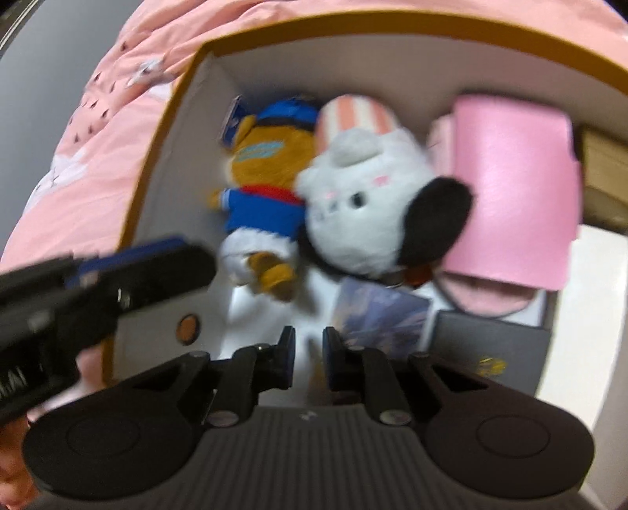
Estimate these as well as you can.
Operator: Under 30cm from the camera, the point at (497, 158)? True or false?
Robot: True
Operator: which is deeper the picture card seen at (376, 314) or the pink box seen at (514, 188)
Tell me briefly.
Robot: the picture card
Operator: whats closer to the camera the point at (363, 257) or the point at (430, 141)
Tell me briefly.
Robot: That would be the point at (363, 257).
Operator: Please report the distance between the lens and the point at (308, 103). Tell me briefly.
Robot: I'd estimate 17.9cm.
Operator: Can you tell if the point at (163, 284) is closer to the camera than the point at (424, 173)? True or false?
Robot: True
